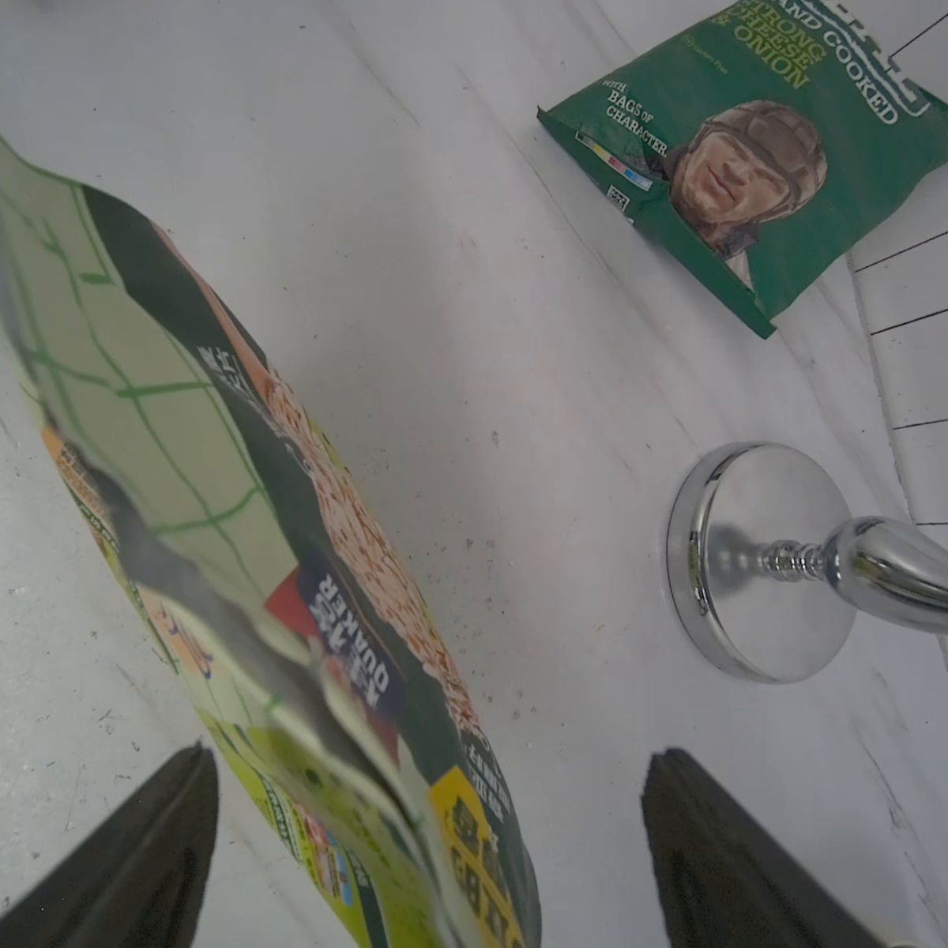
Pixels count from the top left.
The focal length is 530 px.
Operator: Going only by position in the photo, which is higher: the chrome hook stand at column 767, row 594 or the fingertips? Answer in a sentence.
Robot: In the photo, the chrome hook stand at column 767, row 594 appears higher than the fingertips.
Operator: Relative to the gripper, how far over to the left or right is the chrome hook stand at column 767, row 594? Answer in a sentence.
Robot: Lining my fingers up with the chrome hook stand takes a sideways move of 21.4 centimetres right.
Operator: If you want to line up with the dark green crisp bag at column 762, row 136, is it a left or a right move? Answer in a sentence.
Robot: The dark green crisp bag is positioned to the gripper's right.
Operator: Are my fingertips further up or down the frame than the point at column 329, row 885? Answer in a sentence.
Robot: In the frame, the fingertips appear further up.
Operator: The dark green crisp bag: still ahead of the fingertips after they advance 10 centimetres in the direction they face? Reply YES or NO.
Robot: YES
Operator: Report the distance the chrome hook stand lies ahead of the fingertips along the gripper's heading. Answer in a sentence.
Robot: Along where the gripper points, the separation between its tips and the chrome hook stand is 21.6 centimetres.
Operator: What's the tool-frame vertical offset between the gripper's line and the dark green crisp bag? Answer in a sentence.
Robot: To bring the jaws onto the dark green crisp bag vertically in the wrist view, the gripper should travel 11.6 centimetres up.
